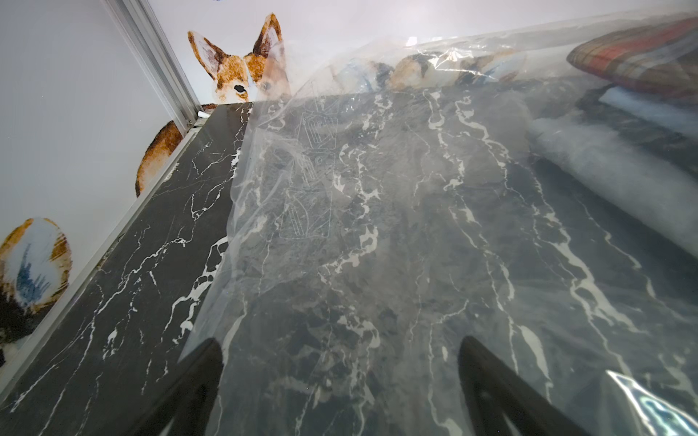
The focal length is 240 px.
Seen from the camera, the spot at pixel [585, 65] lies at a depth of 0.22 meters.
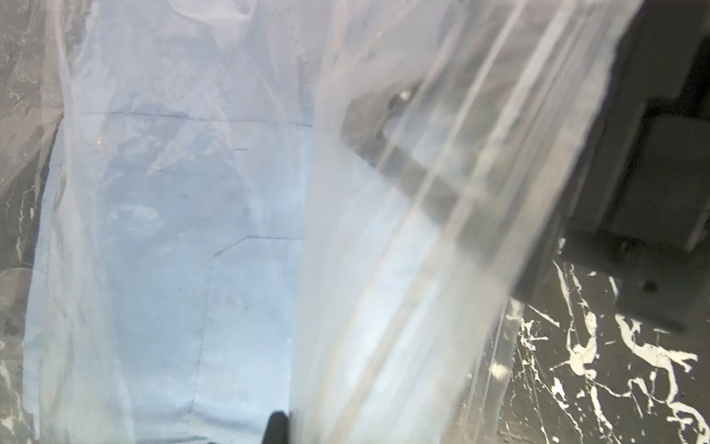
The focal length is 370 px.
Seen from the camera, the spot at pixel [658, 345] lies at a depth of 0.29 meters.
